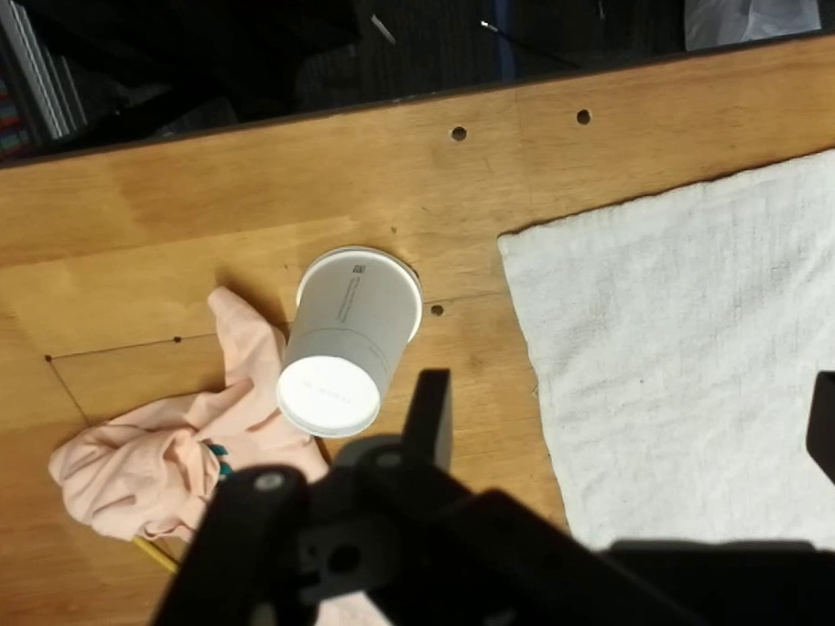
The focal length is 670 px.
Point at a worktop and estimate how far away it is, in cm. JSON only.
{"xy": [459, 196], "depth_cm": 45.6}
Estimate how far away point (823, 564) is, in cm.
9.3
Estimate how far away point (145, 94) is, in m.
1.328
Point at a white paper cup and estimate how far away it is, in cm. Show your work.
Pixel: (349, 334)
Endpoints: (290, 332), (402, 354)
Span in pixels = sqrt((402 - 290)^2 + (354 - 332)^2) = 114 px
True span ≈ 6.9 cm
Depth = focal length * true span / span in pixels = 670 * 6.9 / 114 = 40.6 cm
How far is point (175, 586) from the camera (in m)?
0.086
